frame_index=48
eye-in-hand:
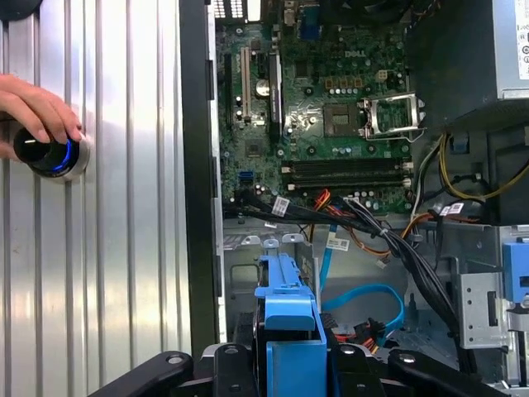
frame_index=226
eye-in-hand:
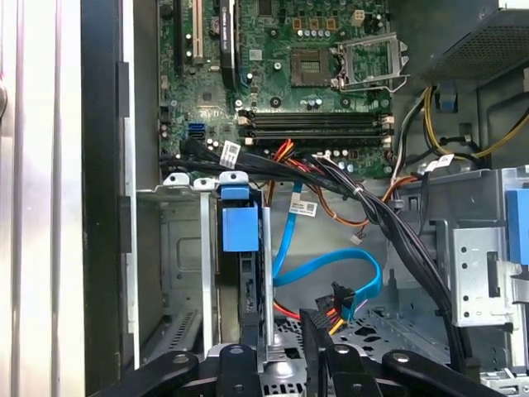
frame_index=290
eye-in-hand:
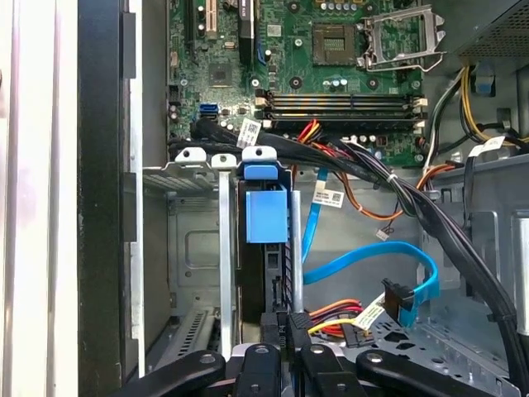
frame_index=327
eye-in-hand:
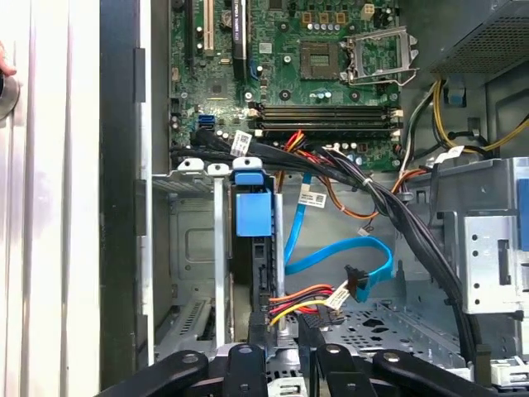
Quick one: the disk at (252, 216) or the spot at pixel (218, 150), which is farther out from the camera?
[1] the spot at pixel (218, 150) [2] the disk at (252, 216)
1
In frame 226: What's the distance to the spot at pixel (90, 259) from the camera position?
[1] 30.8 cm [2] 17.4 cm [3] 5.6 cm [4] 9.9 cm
2
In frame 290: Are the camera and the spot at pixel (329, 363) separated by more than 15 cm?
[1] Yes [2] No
2
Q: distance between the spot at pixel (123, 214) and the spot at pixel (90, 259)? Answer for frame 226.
2.9 cm
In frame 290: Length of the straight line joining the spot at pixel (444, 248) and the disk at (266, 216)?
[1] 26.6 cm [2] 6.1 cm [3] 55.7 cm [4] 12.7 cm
4
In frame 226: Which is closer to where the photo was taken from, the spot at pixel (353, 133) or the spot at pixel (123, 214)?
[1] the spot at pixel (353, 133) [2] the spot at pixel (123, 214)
2
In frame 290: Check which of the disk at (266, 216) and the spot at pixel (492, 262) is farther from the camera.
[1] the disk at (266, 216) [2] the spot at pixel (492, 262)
2
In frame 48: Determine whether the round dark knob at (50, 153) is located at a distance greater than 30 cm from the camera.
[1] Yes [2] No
1
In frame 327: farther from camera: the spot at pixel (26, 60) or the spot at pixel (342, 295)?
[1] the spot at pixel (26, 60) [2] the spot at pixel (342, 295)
1
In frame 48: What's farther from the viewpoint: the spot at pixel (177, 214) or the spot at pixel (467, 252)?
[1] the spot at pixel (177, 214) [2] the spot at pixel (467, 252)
1
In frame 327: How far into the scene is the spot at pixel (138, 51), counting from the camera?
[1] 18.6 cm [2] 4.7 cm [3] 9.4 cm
1
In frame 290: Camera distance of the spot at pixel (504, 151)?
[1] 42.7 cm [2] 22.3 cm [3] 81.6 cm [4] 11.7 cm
2
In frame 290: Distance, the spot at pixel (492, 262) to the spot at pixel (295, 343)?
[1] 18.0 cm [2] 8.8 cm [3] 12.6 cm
1
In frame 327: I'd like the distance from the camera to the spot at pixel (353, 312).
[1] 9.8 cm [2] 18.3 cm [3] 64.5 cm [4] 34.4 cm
4
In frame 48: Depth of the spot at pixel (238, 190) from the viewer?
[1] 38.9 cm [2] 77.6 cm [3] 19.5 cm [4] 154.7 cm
1
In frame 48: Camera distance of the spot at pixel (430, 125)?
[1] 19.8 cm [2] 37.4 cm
2
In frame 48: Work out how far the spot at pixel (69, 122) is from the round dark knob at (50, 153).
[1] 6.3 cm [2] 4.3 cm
2
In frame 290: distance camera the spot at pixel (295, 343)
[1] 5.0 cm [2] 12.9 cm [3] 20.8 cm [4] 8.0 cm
2
